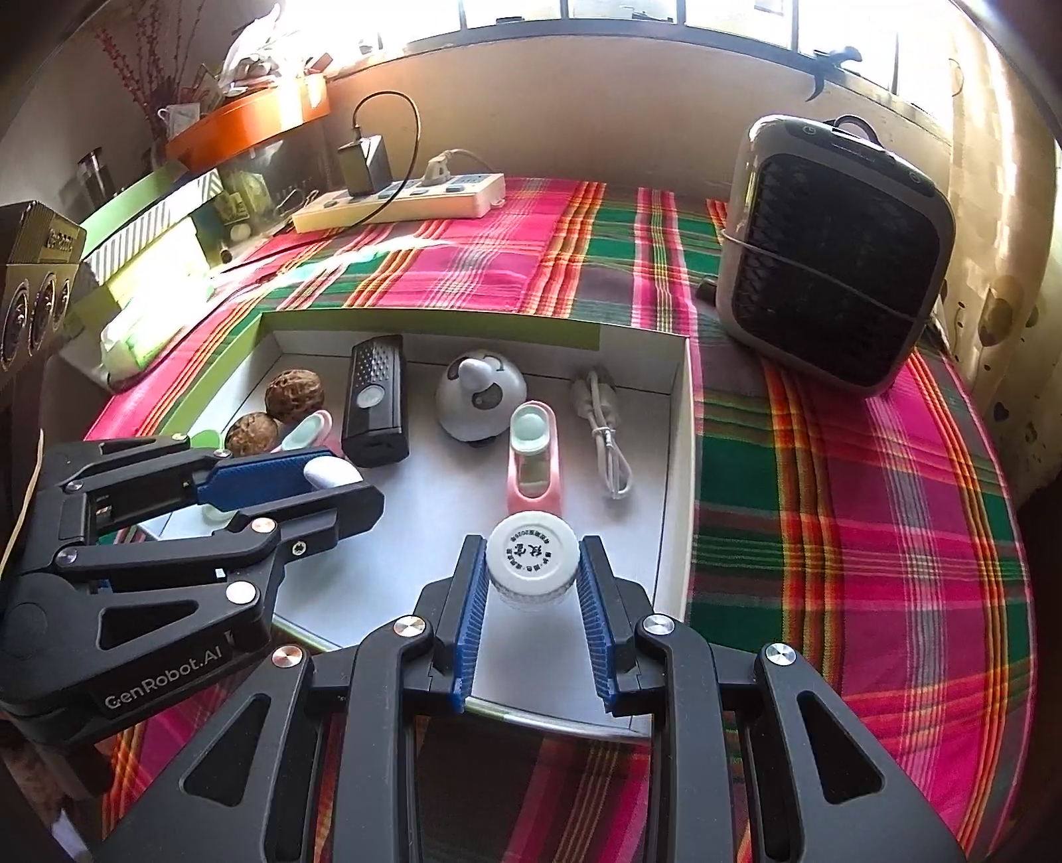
Sliding the small grey fan heater at [838, 237] over to the white round cap at [532, 552] would move it in the image in this vertical direction: down.
compared to the small grey fan heater at [838, 237], the white round cap at [532, 552] is more to the left in this shot.
